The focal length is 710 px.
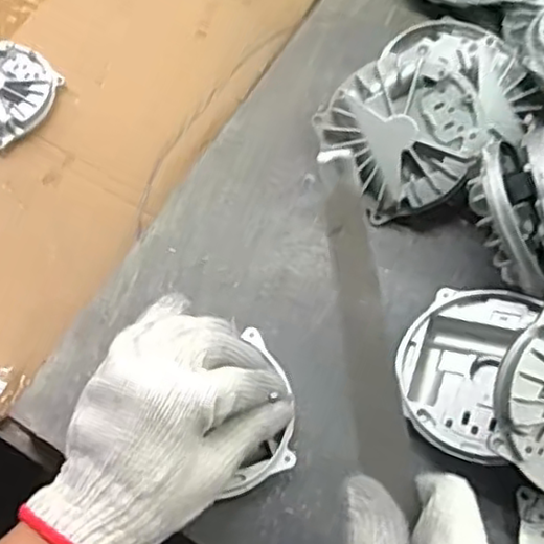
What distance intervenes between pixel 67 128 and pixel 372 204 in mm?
292

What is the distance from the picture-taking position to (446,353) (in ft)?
1.581

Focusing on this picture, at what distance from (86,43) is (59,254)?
0.230 metres

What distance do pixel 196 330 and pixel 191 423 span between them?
2.57 inches

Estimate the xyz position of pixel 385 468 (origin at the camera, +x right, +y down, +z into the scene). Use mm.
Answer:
(52, 93, 342)

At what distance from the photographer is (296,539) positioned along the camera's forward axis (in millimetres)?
435

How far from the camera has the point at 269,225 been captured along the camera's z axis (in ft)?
1.751

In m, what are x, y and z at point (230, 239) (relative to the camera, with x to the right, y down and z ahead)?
(-0.031, -0.024, 0.523)

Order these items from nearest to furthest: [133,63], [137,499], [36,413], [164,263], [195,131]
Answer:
[137,499], [36,413], [164,263], [195,131], [133,63]

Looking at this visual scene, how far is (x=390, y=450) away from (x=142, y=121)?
422mm

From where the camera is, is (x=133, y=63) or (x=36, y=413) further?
(x=133, y=63)

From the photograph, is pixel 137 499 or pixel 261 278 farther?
pixel 261 278

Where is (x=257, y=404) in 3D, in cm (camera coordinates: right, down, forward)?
(-0.9, 7.8, 41.8)

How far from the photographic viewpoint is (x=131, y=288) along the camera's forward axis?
49.7 centimetres

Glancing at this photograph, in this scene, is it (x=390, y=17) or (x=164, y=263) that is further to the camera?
(x=390, y=17)

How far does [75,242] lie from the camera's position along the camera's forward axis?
1.938 feet

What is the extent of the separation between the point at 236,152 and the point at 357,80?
0.102m

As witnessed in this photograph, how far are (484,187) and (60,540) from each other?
32.4 cm

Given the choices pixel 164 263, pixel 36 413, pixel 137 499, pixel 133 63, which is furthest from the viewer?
pixel 133 63

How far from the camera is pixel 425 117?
20.76 inches

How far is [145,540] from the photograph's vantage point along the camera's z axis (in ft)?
1.220

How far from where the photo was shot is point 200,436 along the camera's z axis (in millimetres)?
389

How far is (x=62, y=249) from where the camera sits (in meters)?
0.587
